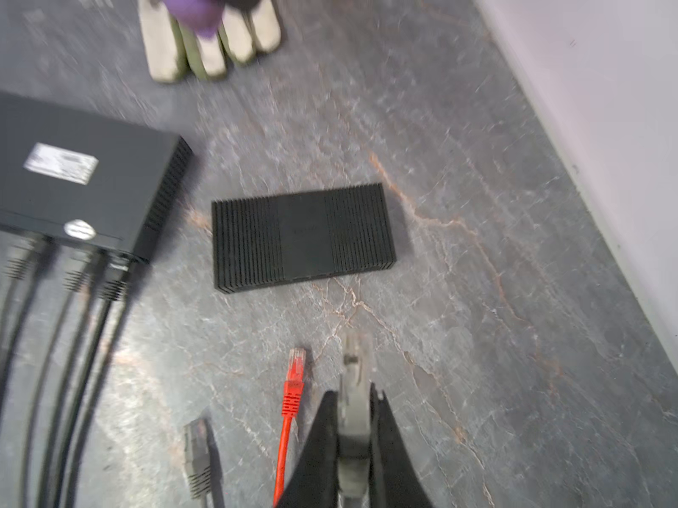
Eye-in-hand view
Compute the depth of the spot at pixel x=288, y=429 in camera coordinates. 20.8 centimeters
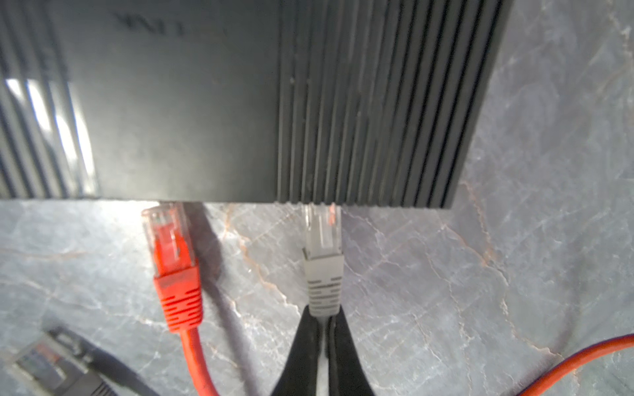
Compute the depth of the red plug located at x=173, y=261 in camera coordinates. 7.4 centimeters
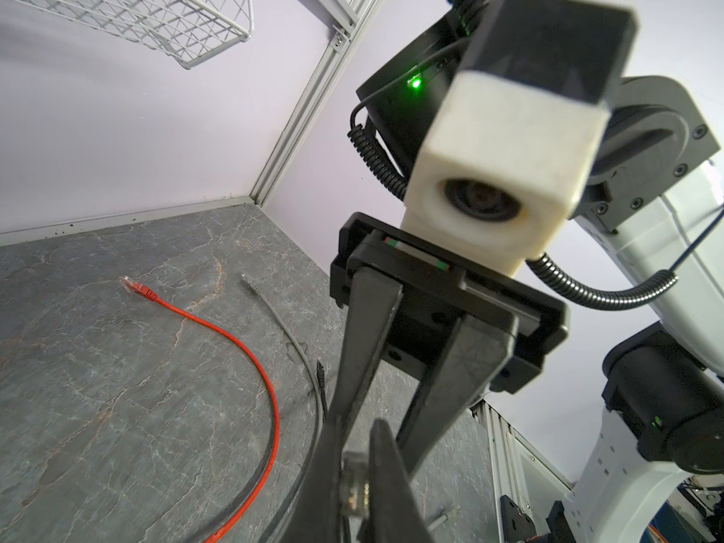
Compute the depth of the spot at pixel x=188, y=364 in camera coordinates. 34.7 centimeters
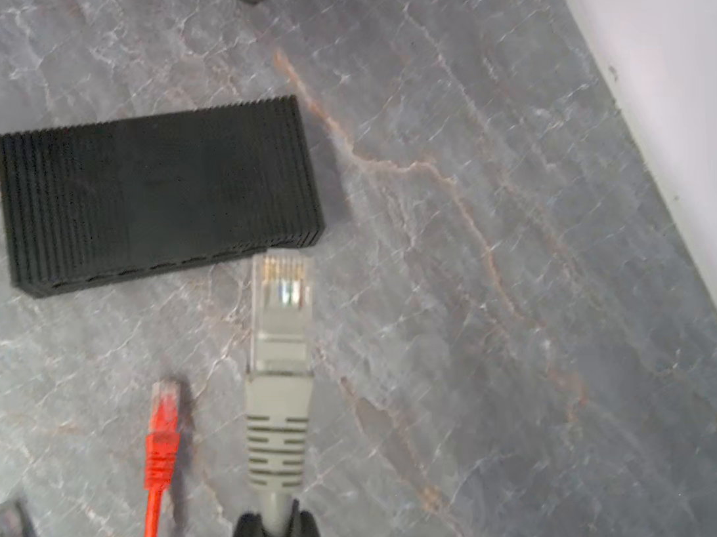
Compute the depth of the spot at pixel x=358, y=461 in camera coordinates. 22.0 centimeters
